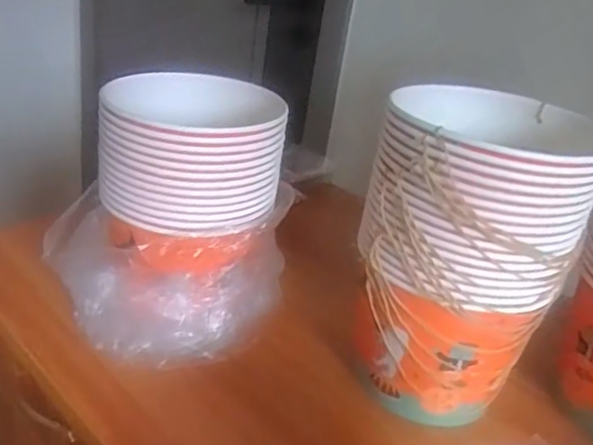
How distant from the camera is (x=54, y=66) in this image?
5.292 feet

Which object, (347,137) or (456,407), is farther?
(347,137)

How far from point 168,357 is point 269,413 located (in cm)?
10.1

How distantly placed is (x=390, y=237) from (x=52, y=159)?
69.76 inches

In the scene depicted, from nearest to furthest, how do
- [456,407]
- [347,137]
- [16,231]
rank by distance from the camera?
1. [456,407]
2. [16,231]
3. [347,137]

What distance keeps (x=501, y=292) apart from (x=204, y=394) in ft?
0.845

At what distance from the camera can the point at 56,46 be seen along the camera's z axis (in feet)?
5.085

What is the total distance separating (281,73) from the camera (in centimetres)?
122.0

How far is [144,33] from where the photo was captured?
1.648 meters

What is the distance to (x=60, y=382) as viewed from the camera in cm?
49.8

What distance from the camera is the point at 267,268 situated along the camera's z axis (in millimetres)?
542

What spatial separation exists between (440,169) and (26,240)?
49.0cm

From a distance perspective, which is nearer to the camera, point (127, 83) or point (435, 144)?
point (435, 144)

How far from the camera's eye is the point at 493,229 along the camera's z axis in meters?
0.424

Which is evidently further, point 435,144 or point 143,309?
point 143,309

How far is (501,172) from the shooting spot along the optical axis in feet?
1.353

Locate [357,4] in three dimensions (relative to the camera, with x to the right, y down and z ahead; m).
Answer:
(0.105, -0.379, 1.033)

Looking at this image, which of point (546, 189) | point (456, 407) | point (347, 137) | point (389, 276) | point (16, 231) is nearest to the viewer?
point (546, 189)

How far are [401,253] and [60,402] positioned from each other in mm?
306

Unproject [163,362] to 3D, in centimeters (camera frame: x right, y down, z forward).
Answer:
(-11.9, 12.5, 52.8)

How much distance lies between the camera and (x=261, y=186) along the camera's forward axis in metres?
0.535

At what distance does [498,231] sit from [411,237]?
0.060m

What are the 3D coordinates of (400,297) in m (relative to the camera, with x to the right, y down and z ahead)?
(0.081, 0.058, 0.474)
